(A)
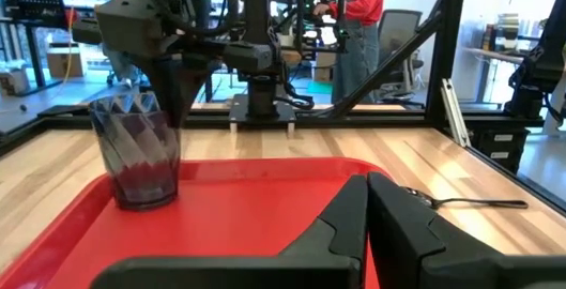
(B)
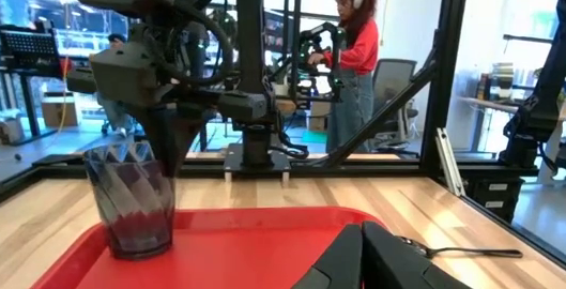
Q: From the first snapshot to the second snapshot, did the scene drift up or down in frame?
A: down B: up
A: A: down
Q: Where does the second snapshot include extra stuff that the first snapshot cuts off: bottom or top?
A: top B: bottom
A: A: top
